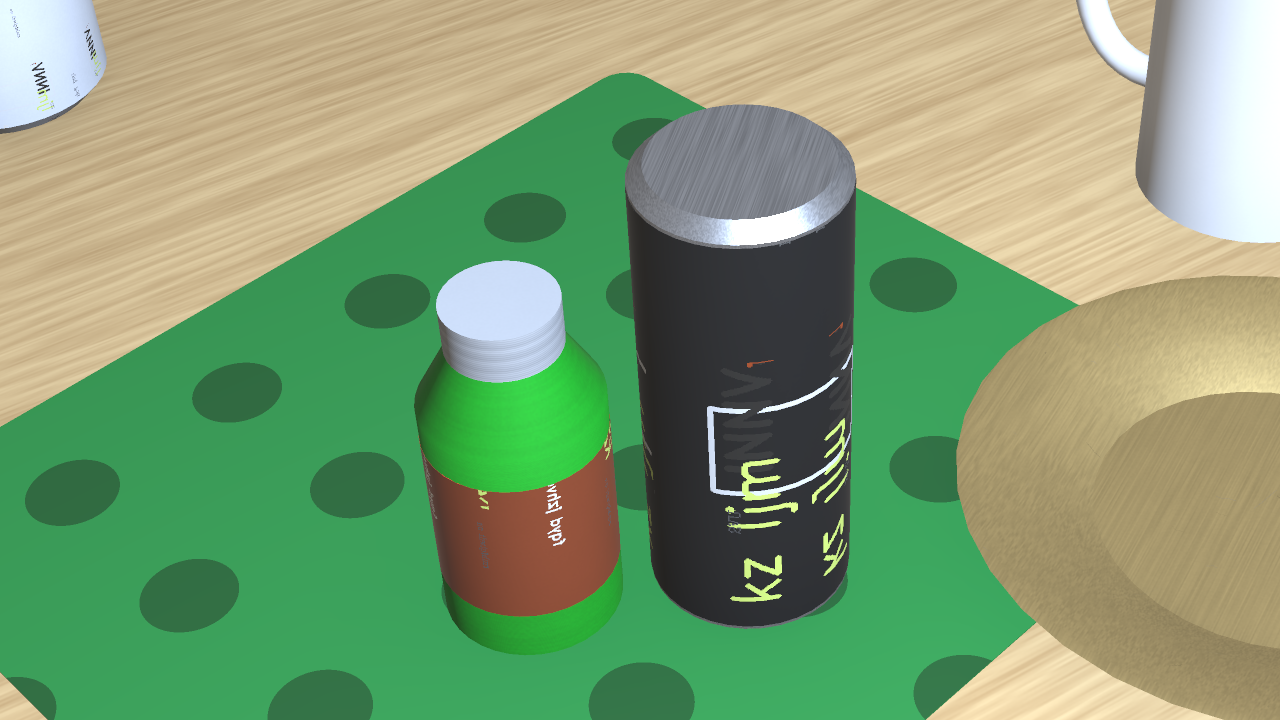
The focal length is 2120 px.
* **estimated depth of the can near (745,359) (inches):** 19.2
* **farther from camera (point (362,168) vs the bottle near (519,465)):** point (362,168)
* **distance from the bottle near (519,465) to the can near (745,359) (inches):** 2.4
* **distance camera to point (692,257) (inches):** 18.6
* **distance camera to point (737,513) (inches):** 20.5
* **point (1210,566) camera depth (inches):** 21.9
